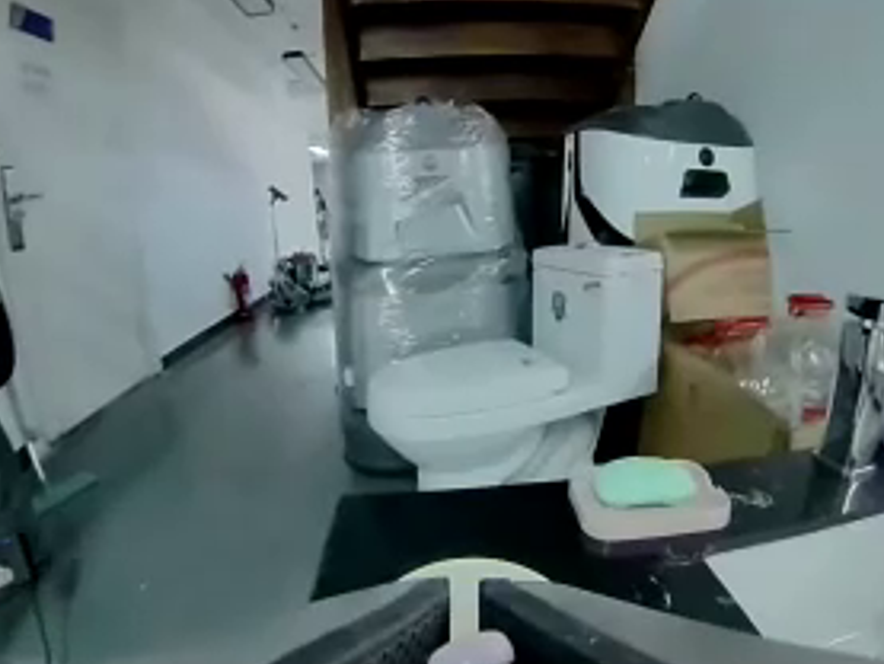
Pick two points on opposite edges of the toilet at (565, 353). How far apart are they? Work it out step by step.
Real size ≈ 68.9 cm
Endpoints: (416, 468), (659, 281)
Size in pixels = √((659 − 416)² + (468 − 281)²) = 307 px
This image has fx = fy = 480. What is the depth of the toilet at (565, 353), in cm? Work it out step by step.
Depth = focal length × real size / size in pixels = 480 × 68.9 / 307 = 107.7 cm
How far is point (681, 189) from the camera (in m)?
1.250
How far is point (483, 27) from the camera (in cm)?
190.7
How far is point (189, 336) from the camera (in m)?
3.010
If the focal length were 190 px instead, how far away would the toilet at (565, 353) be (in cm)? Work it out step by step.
Depth = focal length × real size / size in pixels = 190 × 68.9 / 307 = 42.6 cm
